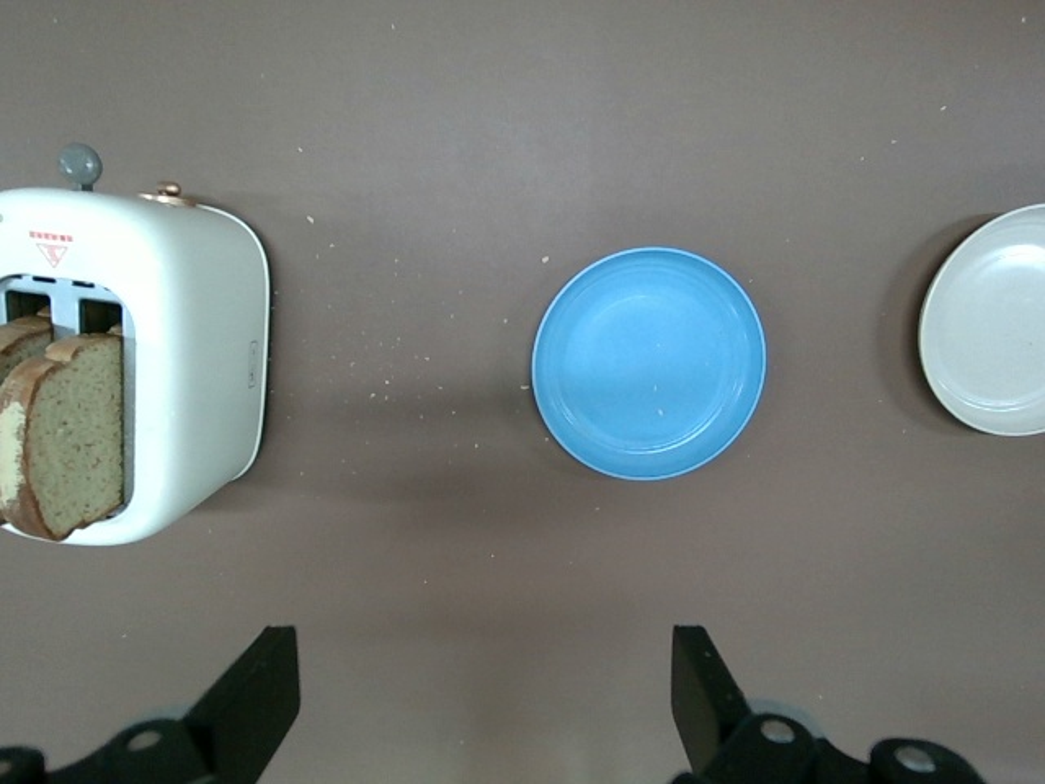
### Would you mind estimating how wide the blue plate located at [650, 342] is? Answer in a sentence.
The blue plate located at [650, 342] is roughly 200 millimetres across.

### Find the distance between the slice located at [62, 396] and the camera. Answer in a sentence.
From the viewpoint of this photo, the slice located at [62, 396] is 337 millimetres away.

### The slice located at [62, 396] from the blue plate located at [650, 342], distance? Answer in a sentence.
The actual distance between the slice located at [62, 396] and the blue plate located at [650, 342] is close to 418 millimetres.

